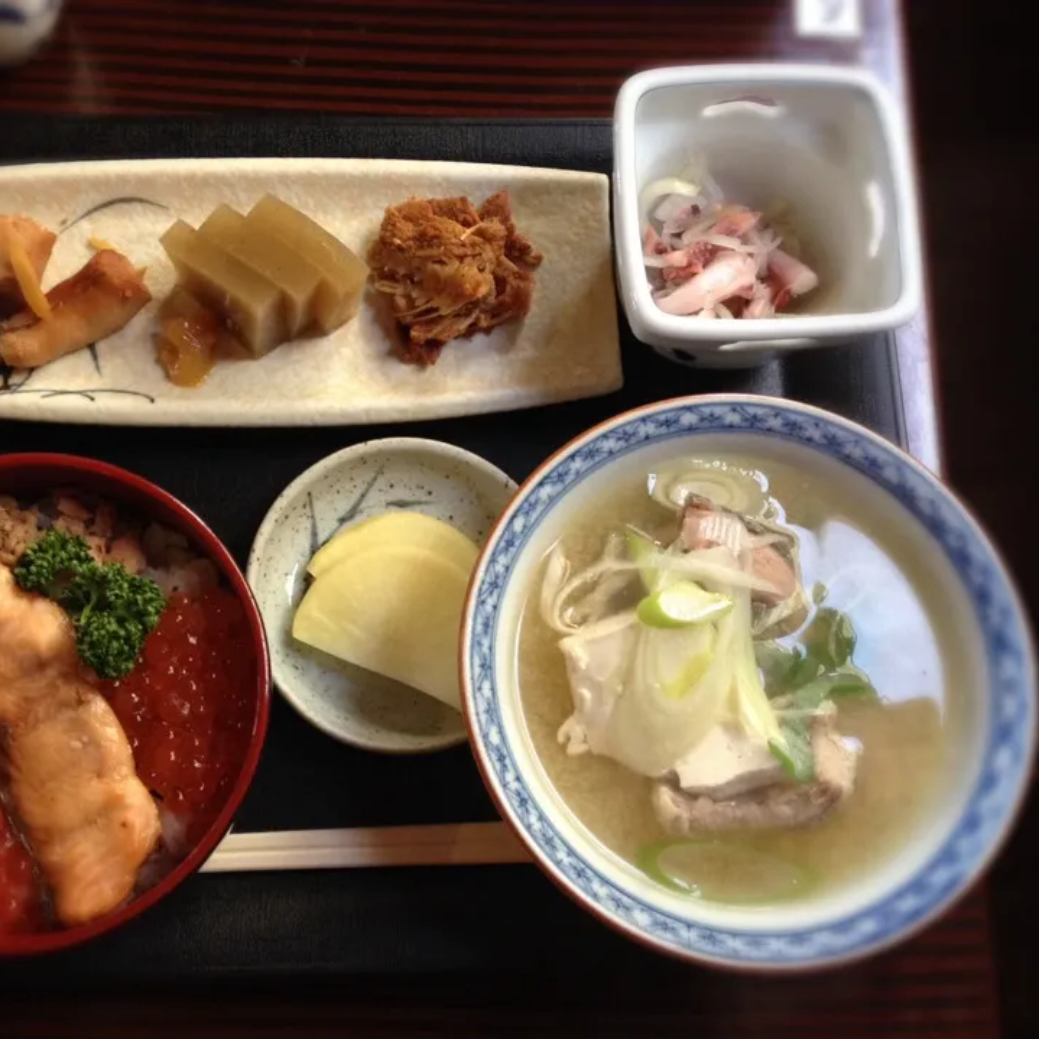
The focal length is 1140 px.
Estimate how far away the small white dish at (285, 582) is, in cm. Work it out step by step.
Endpoints: (389, 437), (391, 754)
Physical size: about 9.4 cm
Size in the image = sqrt((391 - 389)^2 + (754 - 437)^2) = 317 px
Distance from the camera = focal length * physical size / size in the image = 1140 * 9.4 / 317 = 33.8 cm
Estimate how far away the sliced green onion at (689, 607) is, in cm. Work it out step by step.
Endpoints: (638, 618), (728, 598)
Physical size: about 2.4 cm
Size in the image = sqrt((728 - 638)^2 + (618 - 598)^2) = 92 px
Distance from the camera = focal length * physical size / size in the image = 1140 * 2.4 / 92 = 29.7 cm
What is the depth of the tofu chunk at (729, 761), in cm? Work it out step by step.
Endpoints: (673, 772), (785, 772)
Physical size: about 2.9 cm
Size in the image = 785 - 673 = 112 px
Distance from the camera = focal length * physical size / size in the image = 1140 * 2.9 / 112 = 29.5 cm
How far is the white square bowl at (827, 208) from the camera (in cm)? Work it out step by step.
Endpoints: (612, 218), (919, 220)
Physical size: about 9.0 cm
Size in the image = sqrt((919 - 612)^2 + (220 - 218)^2) = 307 px
Distance from the camera = focal length * physical size / size in the image = 1140 * 9.0 / 307 = 33.4 cm
